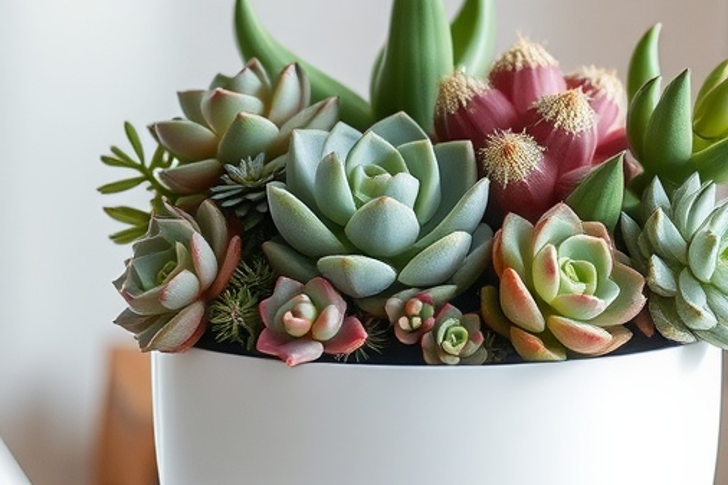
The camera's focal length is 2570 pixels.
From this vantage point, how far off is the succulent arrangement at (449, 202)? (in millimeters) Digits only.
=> 1011
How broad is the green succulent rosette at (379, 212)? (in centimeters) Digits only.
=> 8.4
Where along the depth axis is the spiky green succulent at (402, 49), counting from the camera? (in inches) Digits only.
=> 43.3
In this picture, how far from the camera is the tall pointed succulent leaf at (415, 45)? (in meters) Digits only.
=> 1.099
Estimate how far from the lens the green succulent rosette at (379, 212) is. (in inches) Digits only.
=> 38.1
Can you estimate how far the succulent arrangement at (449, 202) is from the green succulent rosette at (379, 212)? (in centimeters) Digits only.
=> 5.1
